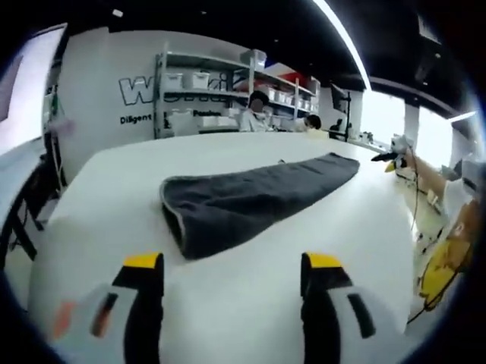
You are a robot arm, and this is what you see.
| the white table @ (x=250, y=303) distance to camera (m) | 0.12 |
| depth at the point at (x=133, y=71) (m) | 1.64 |
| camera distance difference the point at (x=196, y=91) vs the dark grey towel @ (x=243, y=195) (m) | 1.70 |
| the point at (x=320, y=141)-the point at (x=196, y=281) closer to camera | point at (x=196, y=281) |
